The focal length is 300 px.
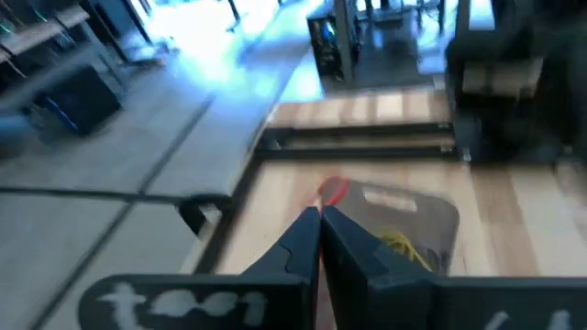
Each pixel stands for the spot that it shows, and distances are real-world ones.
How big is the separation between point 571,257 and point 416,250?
144 mm

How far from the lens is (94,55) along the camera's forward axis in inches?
114.29

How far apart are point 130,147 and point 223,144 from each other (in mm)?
897

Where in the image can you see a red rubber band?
[332, 191]

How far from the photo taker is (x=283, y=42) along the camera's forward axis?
3217 millimetres

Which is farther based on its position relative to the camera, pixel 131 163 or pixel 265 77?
pixel 265 77

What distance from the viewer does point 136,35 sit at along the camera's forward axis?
4138mm

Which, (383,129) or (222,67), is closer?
(383,129)

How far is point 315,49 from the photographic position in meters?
2.234

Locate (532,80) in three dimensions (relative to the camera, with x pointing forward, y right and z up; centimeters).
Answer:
(16.7, 13.5, 5.0)

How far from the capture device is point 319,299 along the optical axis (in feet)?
1.071

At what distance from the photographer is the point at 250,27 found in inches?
146.31

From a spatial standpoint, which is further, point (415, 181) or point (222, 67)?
point (222, 67)

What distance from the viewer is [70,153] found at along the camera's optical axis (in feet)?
8.623

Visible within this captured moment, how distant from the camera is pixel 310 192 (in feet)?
1.454

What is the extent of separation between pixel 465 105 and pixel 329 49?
84.97 inches

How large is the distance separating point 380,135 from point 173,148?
2.061m

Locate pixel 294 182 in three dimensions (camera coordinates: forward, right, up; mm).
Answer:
(464, -1, -23)
